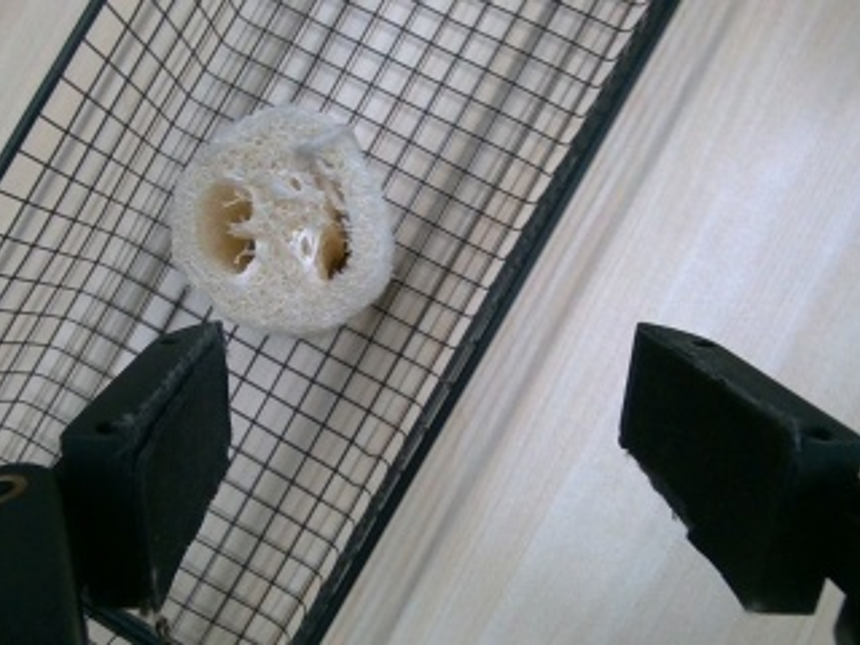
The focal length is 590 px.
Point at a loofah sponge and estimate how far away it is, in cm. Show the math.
Location: (283, 243)
Edge pixels: (230, 128), (326, 329)
Size in pixels = sqrt((326 - 230)^2 + (329 - 128)^2) = 223 px
Actual size: about 5.9 cm
Depth = focal length * actual size / size in pixels = 590 * 5.9 / 223 = 15.6 cm
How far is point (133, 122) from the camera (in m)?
0.243
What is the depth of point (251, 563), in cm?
23.3
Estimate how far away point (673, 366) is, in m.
0.088
